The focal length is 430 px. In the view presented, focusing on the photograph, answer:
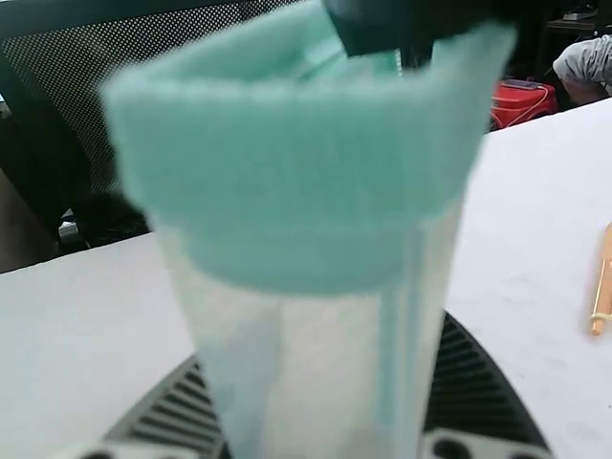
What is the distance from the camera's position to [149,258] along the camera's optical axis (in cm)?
43.2

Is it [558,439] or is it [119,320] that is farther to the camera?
[119,320]

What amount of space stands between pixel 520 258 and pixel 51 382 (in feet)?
1.162

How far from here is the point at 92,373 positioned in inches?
12.41

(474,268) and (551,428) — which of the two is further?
(474,268)

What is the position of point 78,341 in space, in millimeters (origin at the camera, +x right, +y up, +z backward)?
(-184, -88, -349)

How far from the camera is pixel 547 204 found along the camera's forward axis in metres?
0.363

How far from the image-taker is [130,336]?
0.340m

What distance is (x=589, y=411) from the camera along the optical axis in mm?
214

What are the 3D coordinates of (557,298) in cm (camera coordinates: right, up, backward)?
(16.0, -4.3, -27.8)

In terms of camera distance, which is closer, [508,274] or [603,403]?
[603,403]

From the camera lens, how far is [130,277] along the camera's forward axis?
411mm

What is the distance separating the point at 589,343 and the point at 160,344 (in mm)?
282

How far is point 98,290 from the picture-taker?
0.405 m

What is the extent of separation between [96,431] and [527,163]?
0.425 m

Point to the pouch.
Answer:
[296,219]

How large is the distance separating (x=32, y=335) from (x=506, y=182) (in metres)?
0.443

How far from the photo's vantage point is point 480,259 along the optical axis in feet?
1.063
